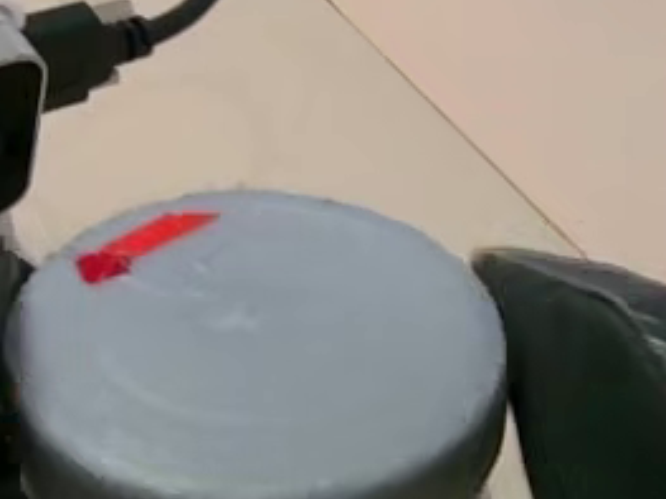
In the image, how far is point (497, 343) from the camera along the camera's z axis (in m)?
0.095

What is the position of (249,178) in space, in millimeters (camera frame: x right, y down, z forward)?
(-40, -33, 472)

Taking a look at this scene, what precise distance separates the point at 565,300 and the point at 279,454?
28 millimetres

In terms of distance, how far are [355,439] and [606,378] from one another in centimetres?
2.0

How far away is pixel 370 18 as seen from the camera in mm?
656

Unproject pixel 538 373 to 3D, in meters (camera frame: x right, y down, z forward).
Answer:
(0.018, 0.011, 0.094)

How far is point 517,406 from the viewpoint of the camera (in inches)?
3.86

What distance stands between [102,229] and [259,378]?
2.8 cm

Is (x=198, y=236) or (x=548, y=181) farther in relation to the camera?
(x=548, y=181)

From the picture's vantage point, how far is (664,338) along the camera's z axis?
0.078 m

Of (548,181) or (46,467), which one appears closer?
(46,467)

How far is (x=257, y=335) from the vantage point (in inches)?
3.62

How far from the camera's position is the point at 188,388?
0.086 meters

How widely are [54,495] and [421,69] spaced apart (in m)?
0.541

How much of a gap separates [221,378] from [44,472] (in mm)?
17

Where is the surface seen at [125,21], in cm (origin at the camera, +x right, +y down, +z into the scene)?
(-4.3, -4.8, 20.4)

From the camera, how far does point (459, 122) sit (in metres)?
0.554

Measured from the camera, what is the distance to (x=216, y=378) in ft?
0.285

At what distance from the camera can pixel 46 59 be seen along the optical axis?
18.7 cm

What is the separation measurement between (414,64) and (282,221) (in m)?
0.511
